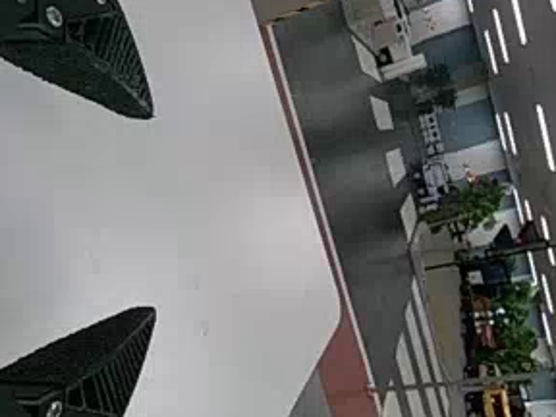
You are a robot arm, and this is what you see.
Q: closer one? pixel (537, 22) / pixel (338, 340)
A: Pixel (338, 340).
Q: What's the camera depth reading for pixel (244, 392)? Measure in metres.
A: Approx. 0.38 m.
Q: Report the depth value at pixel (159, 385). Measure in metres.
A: Approx. 0.30 m.
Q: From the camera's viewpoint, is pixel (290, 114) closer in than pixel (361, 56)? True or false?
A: True.
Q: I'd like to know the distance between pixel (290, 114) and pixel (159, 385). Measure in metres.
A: Approx. 2.94 m.
